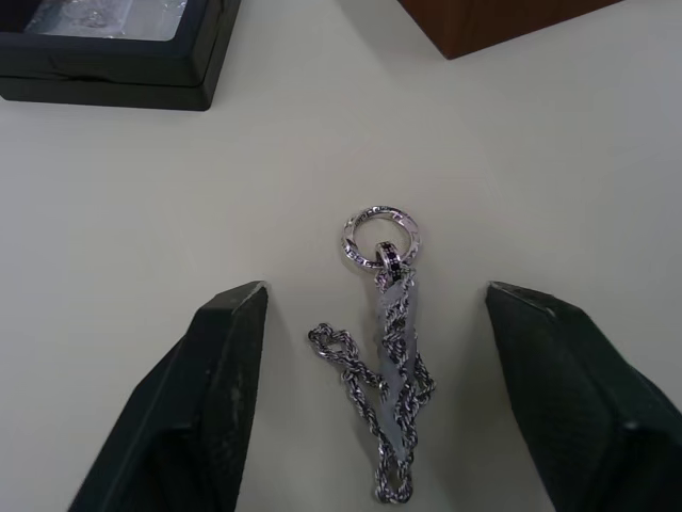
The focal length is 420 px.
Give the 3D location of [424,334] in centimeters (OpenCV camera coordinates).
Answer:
(1.9, 1.8, 9.7)

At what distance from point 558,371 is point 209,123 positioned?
0.367 ft

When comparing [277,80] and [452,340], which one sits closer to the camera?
[452,340]

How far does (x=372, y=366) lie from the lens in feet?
0.308

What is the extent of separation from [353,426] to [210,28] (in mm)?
116

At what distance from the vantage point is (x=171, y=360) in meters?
0.064

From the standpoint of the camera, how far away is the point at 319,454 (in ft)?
0.283

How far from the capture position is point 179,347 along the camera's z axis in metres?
0.066

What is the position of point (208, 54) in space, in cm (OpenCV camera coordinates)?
(-4.0, -5.9, 12.3)

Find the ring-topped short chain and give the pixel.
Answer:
(385,340)

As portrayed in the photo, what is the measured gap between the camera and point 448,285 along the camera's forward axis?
10.2 centimetres

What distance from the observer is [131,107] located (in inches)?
5.03

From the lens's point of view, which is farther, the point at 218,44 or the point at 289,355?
the point at 218,44

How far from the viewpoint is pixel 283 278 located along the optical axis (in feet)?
0.338

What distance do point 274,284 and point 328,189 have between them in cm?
3.0

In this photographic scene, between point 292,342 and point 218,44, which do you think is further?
point 218,44

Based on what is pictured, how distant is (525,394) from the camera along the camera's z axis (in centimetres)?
7.6

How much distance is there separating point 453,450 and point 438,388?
0.50 inches
